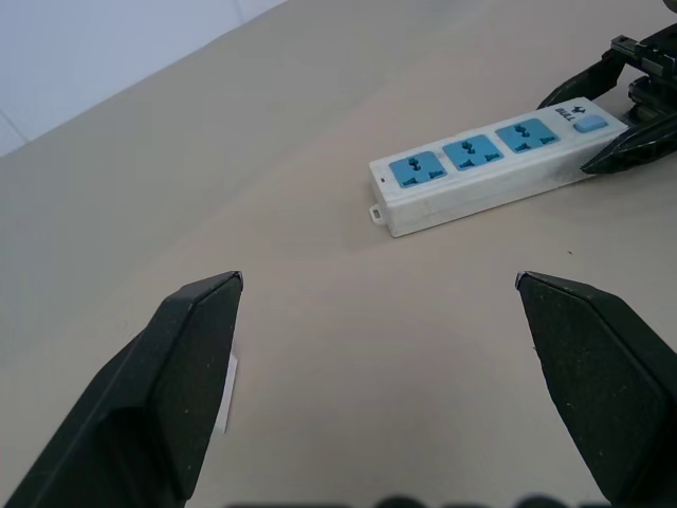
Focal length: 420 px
How far from the camera would you say the blue switch is? (in inches)
11.1 in.
What's the biggest dimension of the small white charger block @ <525, 156>? (in inches)
6.8 in.
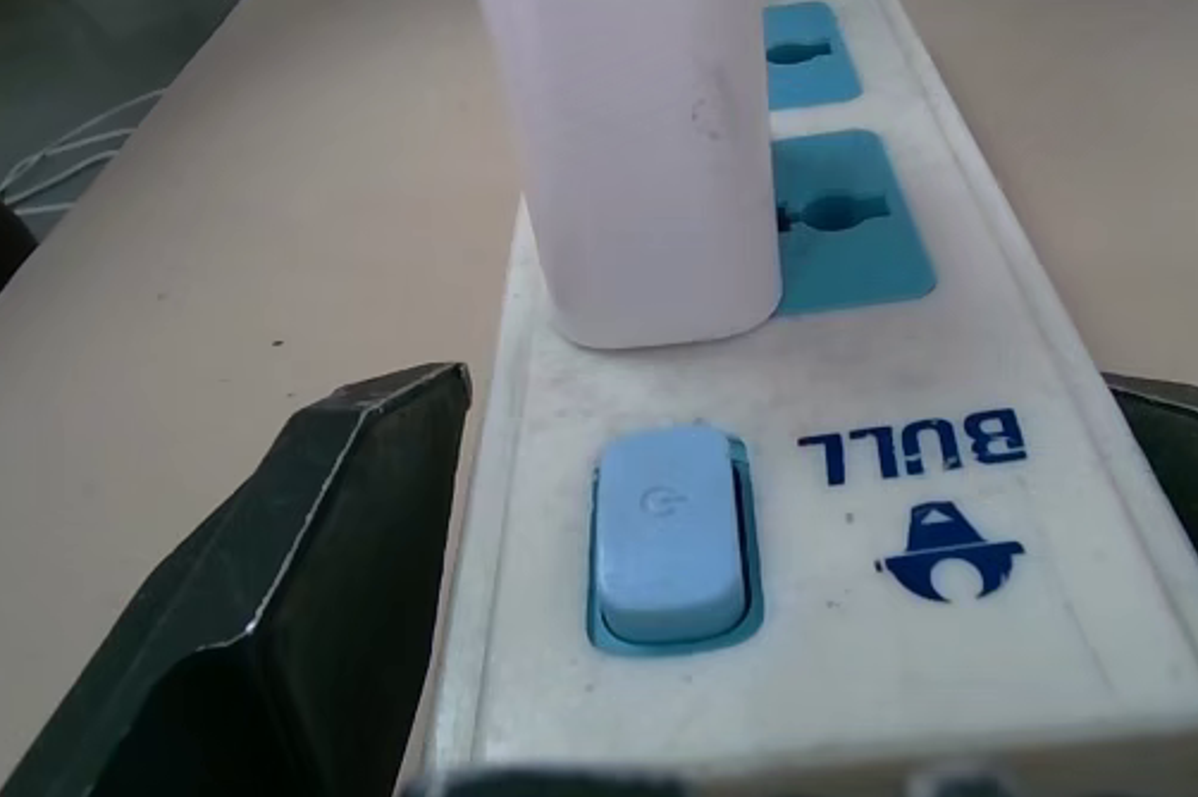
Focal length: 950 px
How far from the camera would you say the blue switch @ <669, 554> is? (in inches)
2.8 in.
What's the biggest dimension of the blue switch @ <669, 554>? (in inches)
0.7 in.
